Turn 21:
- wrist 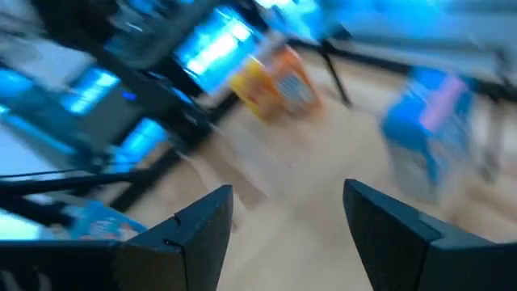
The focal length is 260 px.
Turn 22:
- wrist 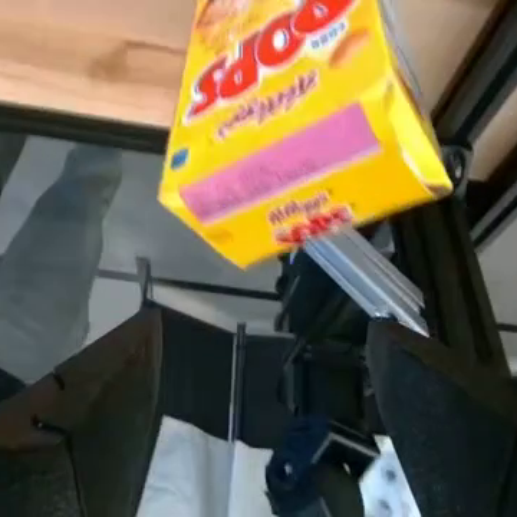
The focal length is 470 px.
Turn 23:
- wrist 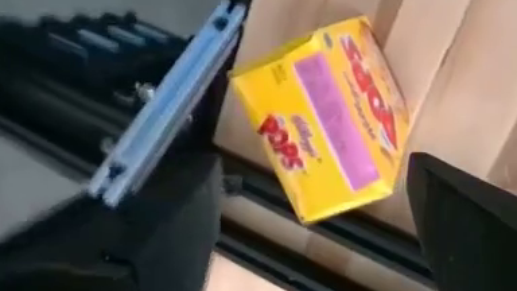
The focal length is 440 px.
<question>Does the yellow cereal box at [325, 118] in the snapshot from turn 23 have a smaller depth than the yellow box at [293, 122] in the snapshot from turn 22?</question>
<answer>no</answer>
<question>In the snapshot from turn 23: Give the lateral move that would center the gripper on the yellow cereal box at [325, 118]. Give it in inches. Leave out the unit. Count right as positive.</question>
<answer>+0.4</answer>
